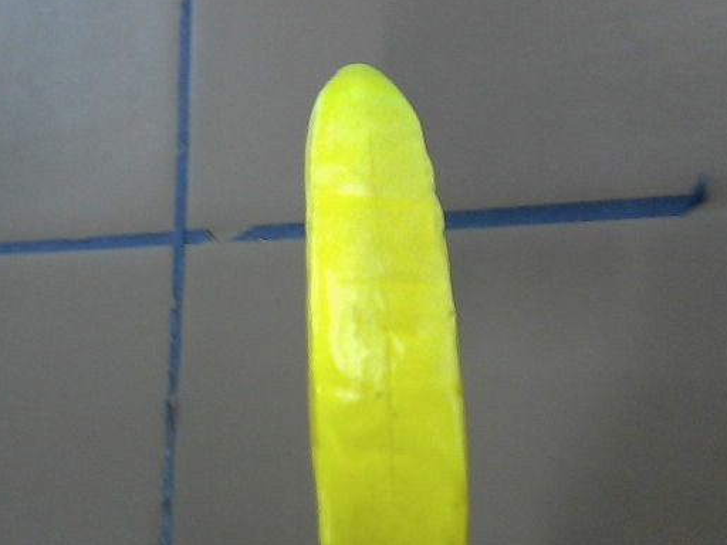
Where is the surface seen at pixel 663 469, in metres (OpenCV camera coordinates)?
(0.138, 0.091, 0.308)

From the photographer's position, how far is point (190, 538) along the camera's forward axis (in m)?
0.411

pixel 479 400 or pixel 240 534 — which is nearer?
pixel 479 400

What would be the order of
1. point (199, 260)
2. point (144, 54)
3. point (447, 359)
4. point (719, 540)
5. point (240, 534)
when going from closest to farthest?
point (447, 359) < point (719, 540) < point (240, 534) < point (199, 260) < point (144, 54)

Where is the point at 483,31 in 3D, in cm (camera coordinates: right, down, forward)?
(6.6, -13.3, 36.9)

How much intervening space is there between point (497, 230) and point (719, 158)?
106mm

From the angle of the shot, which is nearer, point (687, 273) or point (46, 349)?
point (687, 273)

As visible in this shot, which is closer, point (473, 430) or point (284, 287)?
point (473, 430)

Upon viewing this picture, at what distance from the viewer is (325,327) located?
0.126 m

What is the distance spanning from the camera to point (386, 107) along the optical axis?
149 millimetres

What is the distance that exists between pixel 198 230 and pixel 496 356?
8.44 inches

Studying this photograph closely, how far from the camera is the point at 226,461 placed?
407 mm

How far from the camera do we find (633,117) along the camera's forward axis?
0.331 metres

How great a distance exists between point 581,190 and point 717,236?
64mm

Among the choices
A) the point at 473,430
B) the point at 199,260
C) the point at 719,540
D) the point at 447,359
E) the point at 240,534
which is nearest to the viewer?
the point at 447,359

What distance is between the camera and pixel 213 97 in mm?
444

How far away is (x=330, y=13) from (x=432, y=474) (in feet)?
1.166

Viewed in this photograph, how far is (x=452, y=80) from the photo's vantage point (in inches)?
14.68

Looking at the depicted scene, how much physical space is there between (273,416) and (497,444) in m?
0.136

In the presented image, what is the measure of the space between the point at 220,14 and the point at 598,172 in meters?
0.274

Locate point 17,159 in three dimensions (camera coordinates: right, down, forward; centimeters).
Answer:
(-28.1, -9.2, 52.2)

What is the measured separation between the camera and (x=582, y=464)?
12.68 inches

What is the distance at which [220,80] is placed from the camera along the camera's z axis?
1.451 feet
